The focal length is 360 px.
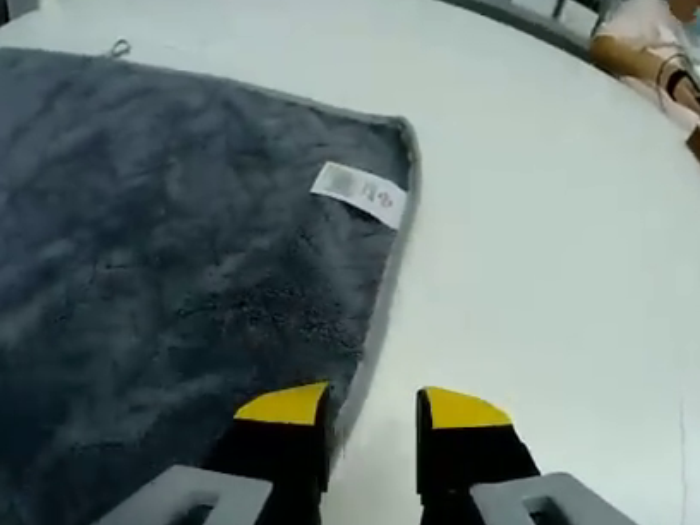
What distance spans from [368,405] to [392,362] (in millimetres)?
23

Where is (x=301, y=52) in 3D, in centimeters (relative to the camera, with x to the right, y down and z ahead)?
(-5.4, -22.1, 33.5)

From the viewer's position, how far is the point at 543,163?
0.918 ft

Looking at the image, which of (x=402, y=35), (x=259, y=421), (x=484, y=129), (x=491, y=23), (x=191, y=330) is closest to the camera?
(x=259, y=421)

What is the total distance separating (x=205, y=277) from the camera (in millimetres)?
153

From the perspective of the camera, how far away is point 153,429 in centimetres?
11.0

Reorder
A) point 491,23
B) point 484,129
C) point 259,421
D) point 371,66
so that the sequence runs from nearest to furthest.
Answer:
point 259,421 → point 484,129 → point 371,66 → point 491,23

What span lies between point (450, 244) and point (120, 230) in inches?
7.09

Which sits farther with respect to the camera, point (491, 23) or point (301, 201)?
point (491, 23)

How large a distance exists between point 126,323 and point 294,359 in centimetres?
7.4

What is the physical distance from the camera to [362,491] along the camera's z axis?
11.8 cm

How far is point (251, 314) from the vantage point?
147mm

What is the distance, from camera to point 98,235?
154 mm

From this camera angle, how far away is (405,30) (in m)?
0.450

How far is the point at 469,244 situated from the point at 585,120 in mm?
346

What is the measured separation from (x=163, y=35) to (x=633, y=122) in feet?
2.438

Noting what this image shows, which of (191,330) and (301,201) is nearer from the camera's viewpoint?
(191,330)

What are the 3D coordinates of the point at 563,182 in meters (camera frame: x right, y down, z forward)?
(0.184, -0.065, 0.268)

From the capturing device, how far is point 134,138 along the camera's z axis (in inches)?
7.95

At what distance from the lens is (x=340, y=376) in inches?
5.48

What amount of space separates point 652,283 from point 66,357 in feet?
1.212

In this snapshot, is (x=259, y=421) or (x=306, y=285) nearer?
(x=259, y=421)

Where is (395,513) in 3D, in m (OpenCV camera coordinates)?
(0.016, 0.097, 0.113)
